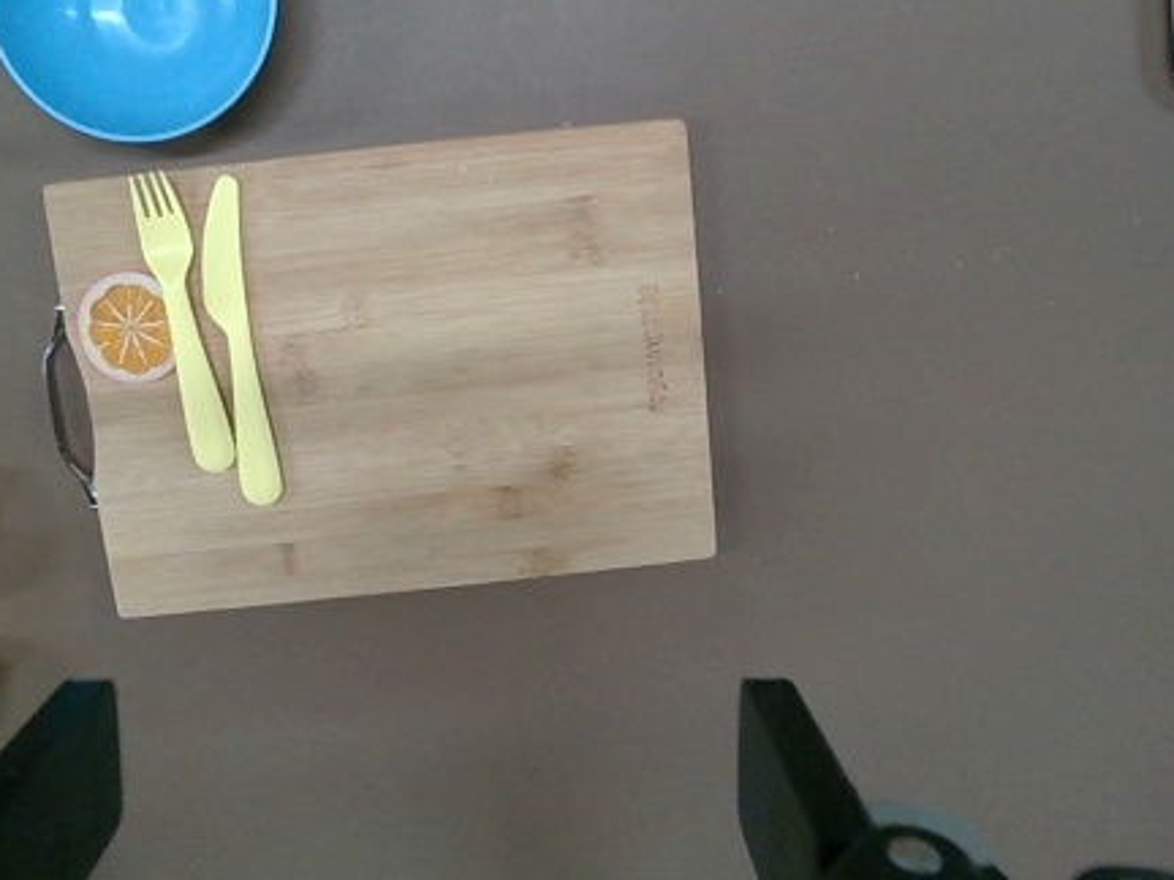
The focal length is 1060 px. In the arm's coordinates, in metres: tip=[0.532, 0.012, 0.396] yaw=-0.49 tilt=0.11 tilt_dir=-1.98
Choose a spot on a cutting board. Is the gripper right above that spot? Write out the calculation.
Cutting board: pixel (474, 305)
Where the gripper would land: (471, 279)
Gap right in the image ~ 0.001 m
Gap up in the image ~ -0.014 m
Image right, in the arm's axes = (cos(yaw), sin(yaw)) = (cos(-0.49), sin(-0.49)) = (0.882, -0.471)
Image up, in the arm's axes = (-sin(yaw), cos(yaw)) = (0.471, 0.882)
Move = gap right * image right + gap up * image up = 0.001 * (0.882, -0.471) + (-0.014) * (0.471, 0.882) = (-0.006, -0.013) m
Target = tip + move = (0.532, 0.012) + (-0.006, -0.013) = (0.526, -0.001) m
Distance to move = sqrt((-0.006)**2 + (-0.013)**2) = 0.014 m
Lined up (within 0.02 m)? 0.014 < 0.02, so yes
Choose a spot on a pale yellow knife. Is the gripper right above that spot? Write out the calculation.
Pale yellow knife: pixel (221, 251)
Where the gripper would land: (471, 279)
Gap right in the image ~ -0.127 m
Gap up in the image ~ 0.017 m
Image right, in the arm's axes = (cos(yaw), sin(yaw)) = (cos(-0.49), sin(-0.49)) = (0.882, -0.471)
Image up, in the arm's axes = (-sin(yaw), cos(yaw)) = (0.471, 0.882)
Move = gap right * image right + gap up * image up = -0.127 * (0.882, -0.471) + 0.017 * (0.471, 0.882) = (-0.104, 0.075) m
Target = tip + move = (0.532, 0.012) + (-0.104, 0.075) = (0.428, 0.087) m
Distance to move = sqrt((-0.104)**2 + 0.075**2) = 0.128 m
Lined up (within 0.02 m)? 0.128 >= 0.02, so no
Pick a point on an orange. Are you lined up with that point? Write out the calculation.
Orange: pixel (123, 321)
Where the gripper would land: (471, 279)
Gap right in the image ~ -0.180 m
Gap up in the image ~ -0.018 m
Image right, in the arm's axes = (cos(yaw), sin(yaw)) = (cos(-0.49), sin(-0.49)) = (0.882, -0.471)
Image up, in the arm's axes = (-sin(yaw), cos(yaw)) = (0.471, 0.882)
Move = gap right * image right + gap up * image up = -0.180 * (0.882, -0.471) + (-0.018) * (0.471, 0.882) = (-0.167, 0.069) m
Target = tip + move = (0.532, 0.012) + (-0.167, 0.069) = (0.365, 0.081) m
Distance to move = sqrt((-0.167)**2 + 0.069**2) = 0.181 m
Lined up (within 0.02 m)? 0.181 >= 0.02, so no
